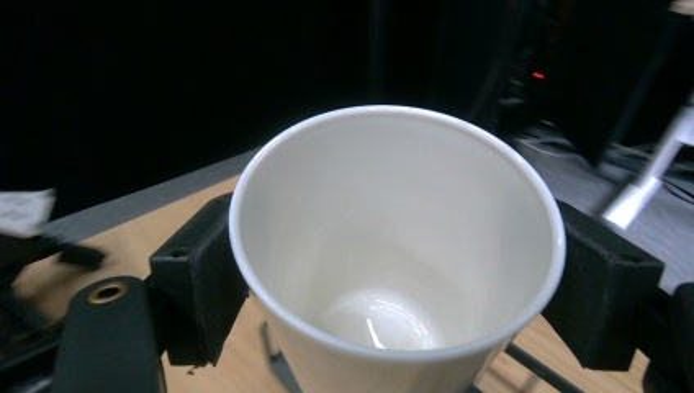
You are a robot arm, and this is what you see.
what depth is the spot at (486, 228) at 0.10 m
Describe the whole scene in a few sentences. A white cup is held between the black jaws of a gripper, and the camera looks down into it. Below it is a light wooden surface, with a dark backdrop behind. On the right, a grey floor with some cables and a small red light can be seen.
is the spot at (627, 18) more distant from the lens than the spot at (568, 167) no
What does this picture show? It shows a white cup between two black gripper jaws above a wooden surface.
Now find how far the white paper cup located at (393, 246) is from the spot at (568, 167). 1.80 m
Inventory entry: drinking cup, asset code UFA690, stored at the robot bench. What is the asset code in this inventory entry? The asset code is UFA690.
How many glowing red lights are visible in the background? Just one
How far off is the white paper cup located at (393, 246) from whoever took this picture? 0.14 m
